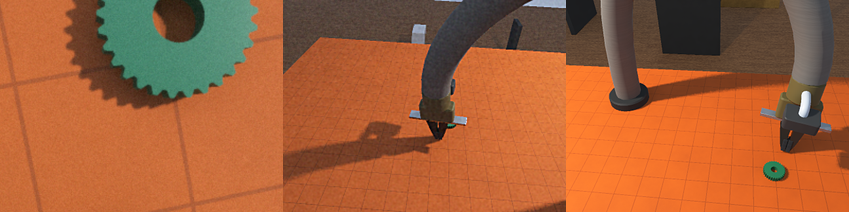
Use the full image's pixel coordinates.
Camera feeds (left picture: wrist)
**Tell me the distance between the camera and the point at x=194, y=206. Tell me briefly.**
10.9 centimeters from the camera.

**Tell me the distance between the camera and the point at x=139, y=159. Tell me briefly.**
10.7 centimeters from the camera.

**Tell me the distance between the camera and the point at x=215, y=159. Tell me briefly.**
10.9 centimeters from the camera.

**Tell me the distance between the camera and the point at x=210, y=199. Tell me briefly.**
10.9 centimeters from the camera.

